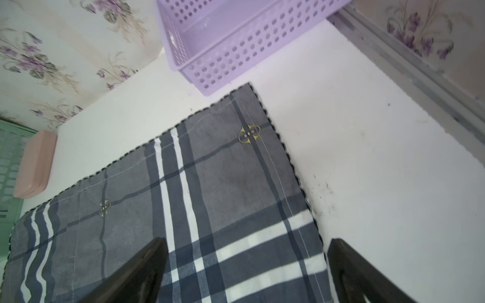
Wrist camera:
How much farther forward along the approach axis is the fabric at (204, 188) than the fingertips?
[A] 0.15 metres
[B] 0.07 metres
A
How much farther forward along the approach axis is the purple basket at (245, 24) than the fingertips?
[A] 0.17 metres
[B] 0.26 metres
B
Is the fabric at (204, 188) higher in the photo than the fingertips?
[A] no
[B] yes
B
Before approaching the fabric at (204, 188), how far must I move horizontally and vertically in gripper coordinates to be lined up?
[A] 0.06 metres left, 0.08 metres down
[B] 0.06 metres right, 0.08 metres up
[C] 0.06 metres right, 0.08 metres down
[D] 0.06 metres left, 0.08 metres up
A
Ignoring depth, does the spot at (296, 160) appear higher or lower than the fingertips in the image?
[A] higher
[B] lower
A
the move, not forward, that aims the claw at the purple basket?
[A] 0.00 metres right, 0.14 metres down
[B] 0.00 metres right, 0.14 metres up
B
